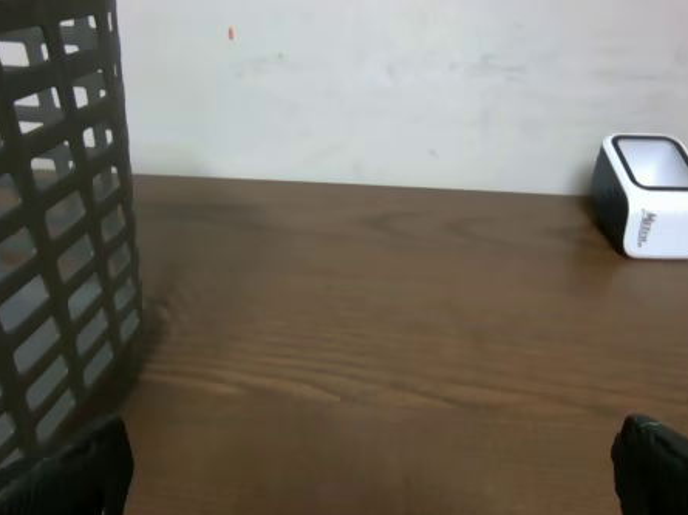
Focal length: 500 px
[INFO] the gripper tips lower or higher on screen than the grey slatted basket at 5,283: Lower.
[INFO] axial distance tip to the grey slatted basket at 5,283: 102 mm.
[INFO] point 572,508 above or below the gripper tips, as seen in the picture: Below.
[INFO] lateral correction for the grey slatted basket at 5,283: Left.
